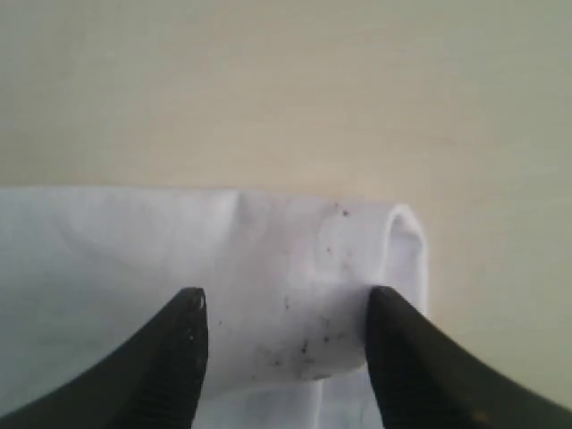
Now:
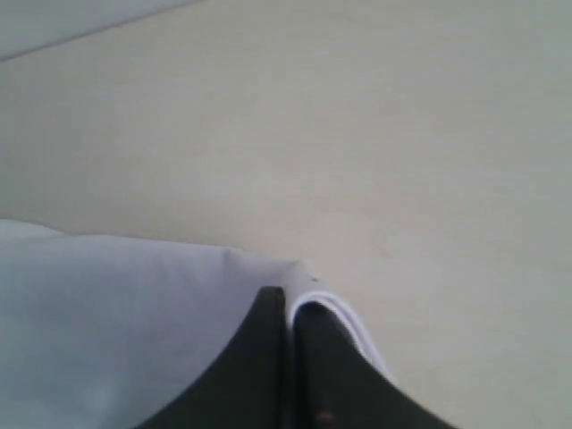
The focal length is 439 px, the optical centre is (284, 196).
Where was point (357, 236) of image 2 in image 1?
[242, 145]
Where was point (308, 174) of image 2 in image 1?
[185, 84]
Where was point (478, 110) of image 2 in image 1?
out of view
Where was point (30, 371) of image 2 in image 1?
out of view
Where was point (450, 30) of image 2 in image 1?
out of view
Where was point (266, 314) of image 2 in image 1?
on the gripper
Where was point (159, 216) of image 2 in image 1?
[27, 157]
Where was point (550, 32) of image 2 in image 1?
out of view
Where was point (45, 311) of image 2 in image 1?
out of view
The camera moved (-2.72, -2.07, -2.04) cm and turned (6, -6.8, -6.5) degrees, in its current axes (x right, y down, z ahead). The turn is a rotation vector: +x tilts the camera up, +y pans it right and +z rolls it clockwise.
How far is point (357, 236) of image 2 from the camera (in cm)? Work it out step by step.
Match in image 1: (242, 145)
Lens distortion: small
Corrected for the turn = (242, 145) rotated by (-6, 6.8, 6.5) degrees = (298, 190)
Disparity in x = 298 - 357 = -59 px
Pixels from centre = 298 - 284 = 14 px
Depth = (focal length × move right - pixels from centre × move ahead) / disparity = (439 × (-2.72) - 14 × (-2.04)) / (-59) = (-1194.08 - (-28.56)) / (-59) = -1165.52 / (-59) = 19.8 cm
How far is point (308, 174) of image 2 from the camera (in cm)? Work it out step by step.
Match in image 1: (185, 84)
Lens distortion: small
Corrected for the turn = (185, 84) rotated by (-6, 6.8, 6.5) degrees = (250, 126)
Disparity in x = 250 - 308 = -58 px
Pixels from centre = 250 - 284 = -34 px
Depth = (focal length × move right - pixels from centre × move ahead) / disparity = (439 × (-2.72) - (-34) × (-2.04)) / (-58) = (-1194.08 - 69.36) / (-58) = -1263.44 / (-58) = 21.8 cm
